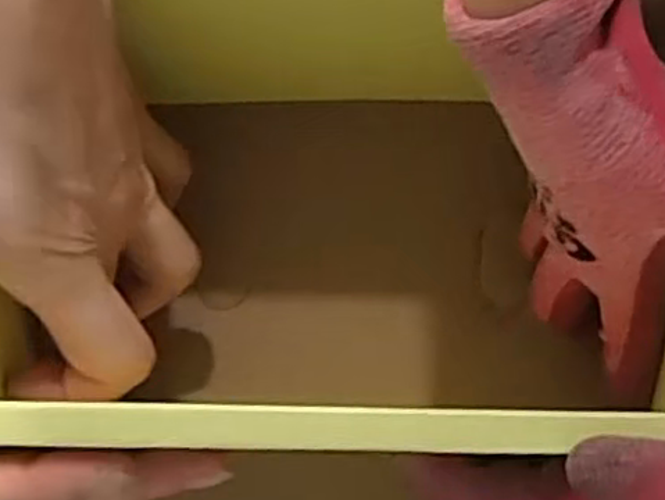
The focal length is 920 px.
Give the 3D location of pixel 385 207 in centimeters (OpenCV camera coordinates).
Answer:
(2.1, -1.7, 36.2)

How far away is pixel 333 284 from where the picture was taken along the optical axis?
35.4cm

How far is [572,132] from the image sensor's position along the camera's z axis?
0.224 m

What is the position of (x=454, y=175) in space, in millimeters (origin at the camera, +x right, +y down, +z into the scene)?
(48, -29, 360)

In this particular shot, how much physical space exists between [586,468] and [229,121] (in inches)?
8.29

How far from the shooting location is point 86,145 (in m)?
0.258

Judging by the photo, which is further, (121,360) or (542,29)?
(121,360)

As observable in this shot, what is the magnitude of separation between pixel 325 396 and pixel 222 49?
0.140 metres

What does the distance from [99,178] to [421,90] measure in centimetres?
14.6

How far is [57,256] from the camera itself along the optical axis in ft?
0.849

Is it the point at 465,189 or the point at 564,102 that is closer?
the point at 564,102

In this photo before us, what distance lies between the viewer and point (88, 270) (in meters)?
0.265

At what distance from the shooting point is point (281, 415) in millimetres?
239

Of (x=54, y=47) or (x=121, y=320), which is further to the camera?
(x=121, y=320)

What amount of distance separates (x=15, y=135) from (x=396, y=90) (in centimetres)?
16.3

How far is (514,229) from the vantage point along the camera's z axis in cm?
35.1

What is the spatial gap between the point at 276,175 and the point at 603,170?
0.167m

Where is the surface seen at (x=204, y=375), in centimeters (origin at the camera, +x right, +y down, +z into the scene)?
(-4.6, 4.6, 35.1)

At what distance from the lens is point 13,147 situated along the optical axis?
0.801 feet

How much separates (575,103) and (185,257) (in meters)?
0.147

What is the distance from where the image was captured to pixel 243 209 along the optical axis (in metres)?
0.365

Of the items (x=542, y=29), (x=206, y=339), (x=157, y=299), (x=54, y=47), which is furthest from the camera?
(x=206, y=339)

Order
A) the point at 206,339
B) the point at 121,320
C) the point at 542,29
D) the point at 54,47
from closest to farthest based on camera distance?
the point at 542,29 → the point at 54,47 → the point at 121,320 → the point at 206,339
